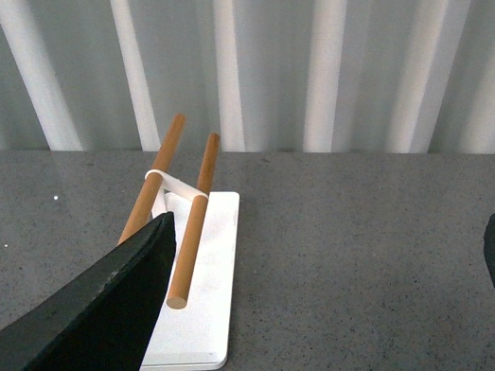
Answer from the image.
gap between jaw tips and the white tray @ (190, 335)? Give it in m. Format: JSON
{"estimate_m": 0.325}
